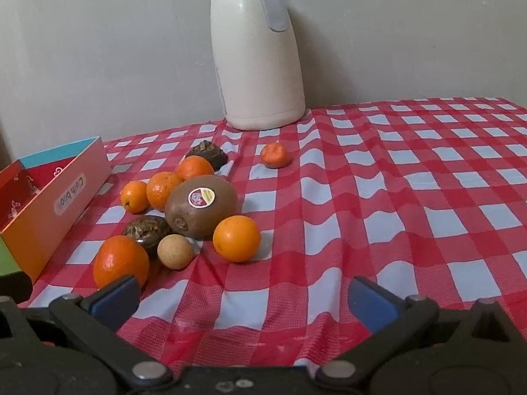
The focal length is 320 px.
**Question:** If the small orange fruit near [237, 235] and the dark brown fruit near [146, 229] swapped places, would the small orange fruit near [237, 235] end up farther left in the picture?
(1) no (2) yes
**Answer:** 2

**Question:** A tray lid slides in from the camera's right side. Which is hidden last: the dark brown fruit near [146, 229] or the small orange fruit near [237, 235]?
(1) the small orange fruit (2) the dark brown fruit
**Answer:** 2

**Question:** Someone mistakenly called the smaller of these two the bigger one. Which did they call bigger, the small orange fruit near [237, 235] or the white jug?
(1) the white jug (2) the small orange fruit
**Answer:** 2

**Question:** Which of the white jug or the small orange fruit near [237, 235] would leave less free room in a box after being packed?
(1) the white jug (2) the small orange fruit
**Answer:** 1

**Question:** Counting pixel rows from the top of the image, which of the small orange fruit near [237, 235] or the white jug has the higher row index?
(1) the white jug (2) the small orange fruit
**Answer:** 2

